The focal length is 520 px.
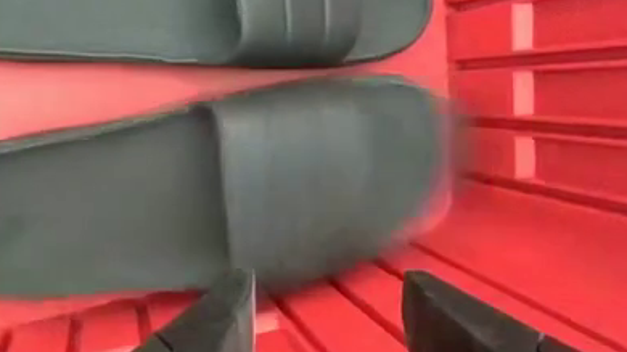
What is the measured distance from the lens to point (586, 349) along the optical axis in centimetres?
19.1

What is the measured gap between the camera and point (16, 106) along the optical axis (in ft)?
0.756

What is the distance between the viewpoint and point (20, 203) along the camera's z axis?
0.691ft

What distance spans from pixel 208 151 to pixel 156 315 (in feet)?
0.261

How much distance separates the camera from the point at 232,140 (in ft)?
0.690

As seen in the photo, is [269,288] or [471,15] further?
[471,15]

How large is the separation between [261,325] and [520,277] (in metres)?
0.121

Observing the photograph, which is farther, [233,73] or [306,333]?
[233,73]

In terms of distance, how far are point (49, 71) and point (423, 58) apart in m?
0.197

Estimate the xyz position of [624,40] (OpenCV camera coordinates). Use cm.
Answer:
(12.0, -5.2, 21.3)

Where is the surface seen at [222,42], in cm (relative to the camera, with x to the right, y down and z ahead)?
(-4.1, -5.9, 23.2)

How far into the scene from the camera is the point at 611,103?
22.4 cm

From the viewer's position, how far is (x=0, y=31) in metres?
0.202

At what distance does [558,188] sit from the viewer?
25.5 centimetres

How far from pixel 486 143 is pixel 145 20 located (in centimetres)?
18.8

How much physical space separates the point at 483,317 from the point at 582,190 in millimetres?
187

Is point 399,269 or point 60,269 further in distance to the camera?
point 399,269

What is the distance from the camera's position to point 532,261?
253 mm

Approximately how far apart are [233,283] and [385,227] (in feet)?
0.591

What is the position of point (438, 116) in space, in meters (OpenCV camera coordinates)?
(0.067, -0.032, 0.291)

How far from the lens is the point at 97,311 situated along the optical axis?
24.5 cm
